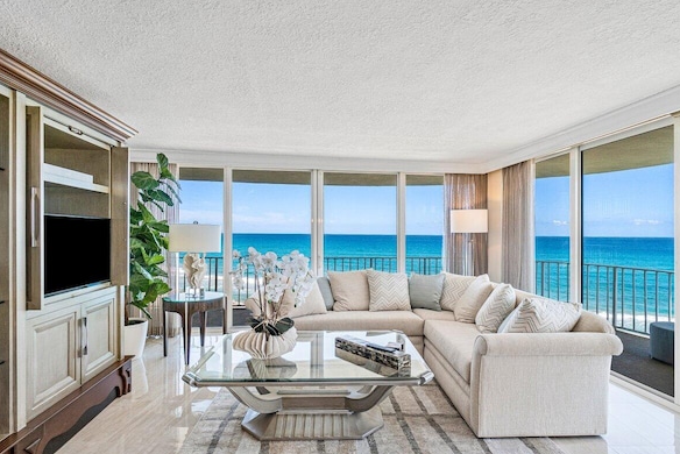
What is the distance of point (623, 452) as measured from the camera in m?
2.42

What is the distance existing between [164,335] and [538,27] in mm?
4253

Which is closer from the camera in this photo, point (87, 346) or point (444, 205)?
point (87, 346)

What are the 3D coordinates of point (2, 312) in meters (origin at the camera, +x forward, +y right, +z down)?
(2.29, -1.79, 0.45)

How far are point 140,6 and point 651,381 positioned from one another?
430 centimetres

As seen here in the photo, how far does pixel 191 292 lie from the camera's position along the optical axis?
4.86 meters

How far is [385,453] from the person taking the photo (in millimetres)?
2430

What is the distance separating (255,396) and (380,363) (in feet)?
2.80

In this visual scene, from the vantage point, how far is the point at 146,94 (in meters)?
3.17

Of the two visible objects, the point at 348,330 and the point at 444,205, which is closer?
the point at 348,330

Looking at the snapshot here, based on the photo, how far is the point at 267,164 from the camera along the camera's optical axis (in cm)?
556

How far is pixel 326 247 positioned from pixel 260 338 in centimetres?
316

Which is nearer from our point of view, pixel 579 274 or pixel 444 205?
pixel 579 274

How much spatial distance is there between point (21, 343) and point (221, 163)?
11.3ft

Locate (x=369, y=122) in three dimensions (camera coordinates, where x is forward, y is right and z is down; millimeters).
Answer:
(3883, 273, -949)

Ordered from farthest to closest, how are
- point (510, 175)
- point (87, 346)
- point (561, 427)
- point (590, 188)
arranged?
point (510, 175) > point (590, 188) > point (87, 346) > point (561, 427)

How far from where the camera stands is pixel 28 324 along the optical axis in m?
2.44

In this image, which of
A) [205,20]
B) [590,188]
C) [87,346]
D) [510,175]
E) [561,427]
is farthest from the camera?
[510,175]

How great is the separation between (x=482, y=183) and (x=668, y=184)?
2.96m

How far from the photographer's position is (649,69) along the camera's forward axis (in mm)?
2571

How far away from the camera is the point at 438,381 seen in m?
3.56

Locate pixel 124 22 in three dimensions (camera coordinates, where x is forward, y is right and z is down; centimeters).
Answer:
(207, -103, -97)

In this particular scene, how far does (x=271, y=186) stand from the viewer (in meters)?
5.82
